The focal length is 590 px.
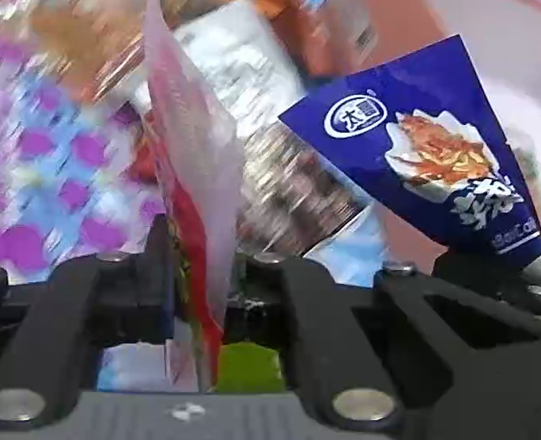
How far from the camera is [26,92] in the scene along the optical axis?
33.8 cm

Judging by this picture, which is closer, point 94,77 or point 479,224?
point 479,224

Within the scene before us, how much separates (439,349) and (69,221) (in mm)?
258

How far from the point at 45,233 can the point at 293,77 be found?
0.682 feet

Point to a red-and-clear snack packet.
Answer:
(193, 149)

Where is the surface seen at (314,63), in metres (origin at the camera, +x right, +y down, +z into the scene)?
(0.036, -0.123, 0.459)

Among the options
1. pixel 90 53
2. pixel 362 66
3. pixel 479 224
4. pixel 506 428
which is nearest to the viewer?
pixel 506 428

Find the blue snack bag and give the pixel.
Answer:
(430, 149)

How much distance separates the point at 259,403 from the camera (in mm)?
68

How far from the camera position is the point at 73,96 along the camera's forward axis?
0.355 meters

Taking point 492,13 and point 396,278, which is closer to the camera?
point 396,278

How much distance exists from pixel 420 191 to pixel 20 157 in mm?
220

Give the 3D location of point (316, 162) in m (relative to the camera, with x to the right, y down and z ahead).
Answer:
(0.031, -0.038, 0.393)

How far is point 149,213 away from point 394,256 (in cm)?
17.8

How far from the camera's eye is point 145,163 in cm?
34.9

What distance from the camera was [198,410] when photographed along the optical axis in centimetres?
6.6

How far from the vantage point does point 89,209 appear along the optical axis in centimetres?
31.2

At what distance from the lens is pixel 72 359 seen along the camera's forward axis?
7.3cm

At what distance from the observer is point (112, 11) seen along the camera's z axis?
0.392 meters
